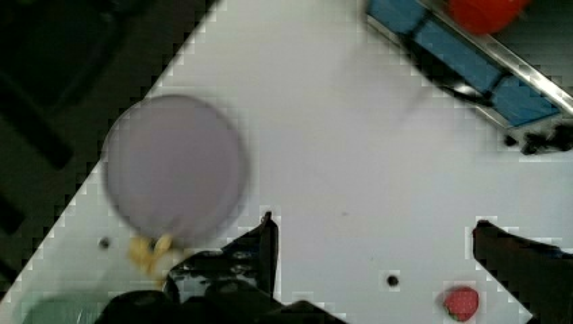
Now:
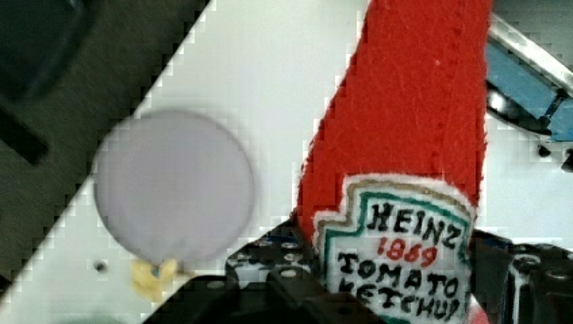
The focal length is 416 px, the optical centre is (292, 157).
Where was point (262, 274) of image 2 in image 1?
moved
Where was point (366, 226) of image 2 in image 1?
out of view
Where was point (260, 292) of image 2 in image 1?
on the gripper
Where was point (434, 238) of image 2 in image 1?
out of view
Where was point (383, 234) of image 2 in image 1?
out of view
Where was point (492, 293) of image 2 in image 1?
on the gripper
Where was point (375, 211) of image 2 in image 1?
out of view
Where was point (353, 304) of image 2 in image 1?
on the gripper
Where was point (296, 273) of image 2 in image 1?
on the gripper
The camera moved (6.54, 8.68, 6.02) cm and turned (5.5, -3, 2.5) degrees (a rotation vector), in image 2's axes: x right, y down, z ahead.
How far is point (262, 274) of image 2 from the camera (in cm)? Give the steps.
Same point in image 1: it moved, so can't triangulate
Depth ~ 11.2 cm
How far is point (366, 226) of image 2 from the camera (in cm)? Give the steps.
Same point in image 1: out of view, so can't triangulate
Depth ~ 13.0 cm
